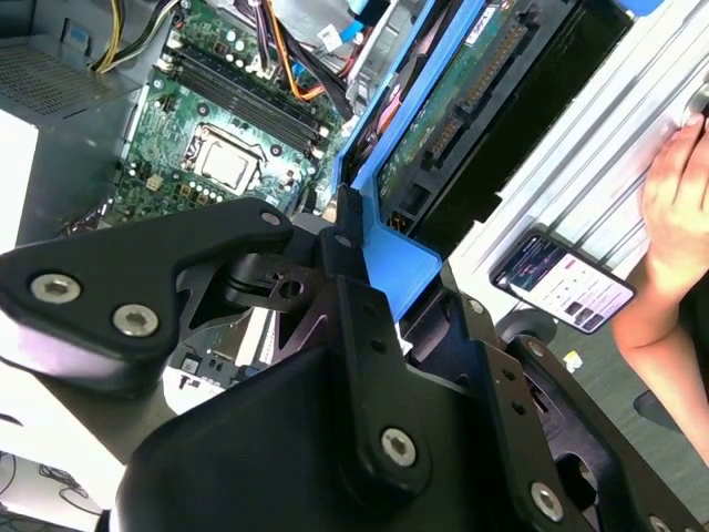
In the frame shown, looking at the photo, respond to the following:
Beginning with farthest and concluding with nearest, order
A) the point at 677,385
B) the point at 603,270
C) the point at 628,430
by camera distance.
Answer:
the point at 628,430
the point at 677,385
the point at 603,270

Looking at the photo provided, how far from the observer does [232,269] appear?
10.1 centimetres

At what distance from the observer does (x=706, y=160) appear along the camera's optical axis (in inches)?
14.95

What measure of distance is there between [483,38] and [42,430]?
131mm

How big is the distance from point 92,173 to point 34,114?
0.116 m

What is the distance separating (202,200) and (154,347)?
405 millimetres

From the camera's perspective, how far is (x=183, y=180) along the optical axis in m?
0.439

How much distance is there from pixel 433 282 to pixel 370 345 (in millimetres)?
59

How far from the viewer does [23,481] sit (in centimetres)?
201.1

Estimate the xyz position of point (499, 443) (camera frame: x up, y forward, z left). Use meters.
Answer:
(-0.031, 0.076, -0.025)

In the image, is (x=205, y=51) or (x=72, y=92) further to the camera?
(x=205, y=51)

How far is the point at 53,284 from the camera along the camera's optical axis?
6.4 cm

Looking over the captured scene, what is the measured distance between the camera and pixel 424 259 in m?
0.126

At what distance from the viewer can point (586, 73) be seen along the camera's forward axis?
0.339ft

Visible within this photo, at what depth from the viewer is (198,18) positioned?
364mm

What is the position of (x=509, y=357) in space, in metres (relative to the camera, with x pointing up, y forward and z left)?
(-0.022, 0.100, -0.036)

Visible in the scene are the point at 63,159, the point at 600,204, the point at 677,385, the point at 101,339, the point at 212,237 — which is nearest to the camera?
the point at 101,339

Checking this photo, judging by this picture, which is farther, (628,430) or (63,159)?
(628,430)

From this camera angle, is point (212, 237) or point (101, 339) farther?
point (212, 237)

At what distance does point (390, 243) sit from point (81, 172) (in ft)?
1.147

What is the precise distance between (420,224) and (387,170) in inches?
1.41

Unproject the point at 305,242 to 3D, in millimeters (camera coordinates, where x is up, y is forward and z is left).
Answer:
(5, 114, 12)

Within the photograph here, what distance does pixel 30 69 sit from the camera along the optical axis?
12.67 inches
